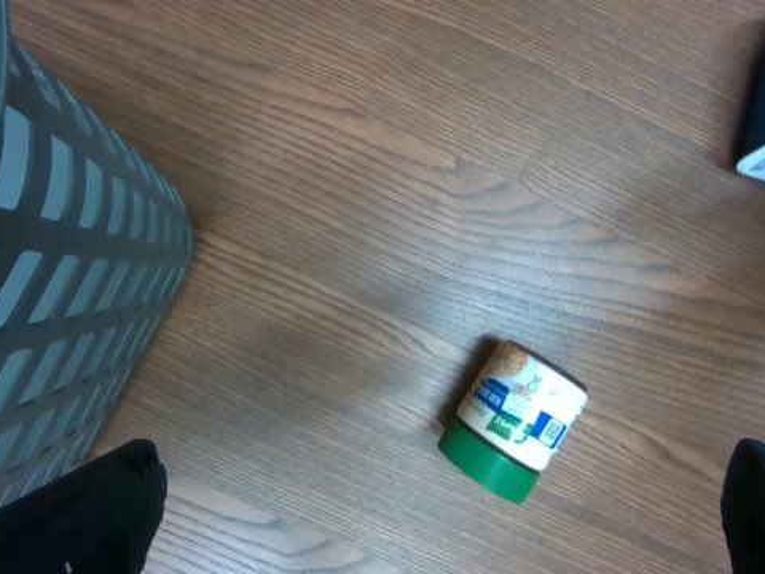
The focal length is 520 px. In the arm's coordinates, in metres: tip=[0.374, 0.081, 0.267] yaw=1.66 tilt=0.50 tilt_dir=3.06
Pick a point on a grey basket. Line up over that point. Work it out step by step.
Grey basket: at (48, 238)
Going straight down, the gripper lands at: (377, 347)
Offset right in the picture ≈ -0.104 m
Offset up in the picture ≈ 0.048 m
Picture right, in the arm's axes = (cos(yaw), sin(yaw)) = (cos(1.66), sin(1.66)) = (-0.089, 0.996)
Picture up, in the arm's axes = (-sin(yaw), cos(yaw)) = (-0.996, -0.089)
Move = offset right × picture right + offset up × picture up = -0.104 × (-0.089, 0.996) + 0.048 × (-0.996, -0.089) = (-0.039, -0.108) m
Target = tip + move = (0.374, 0.081) + (-0.039, -0.108) = (0.335, -0.027) m
Length of the move = √((-0.039)² + (-0.108)²) = 0.115 m
Already lined up (within 0.02 m)? 0.115 ≥ 0.02, so no
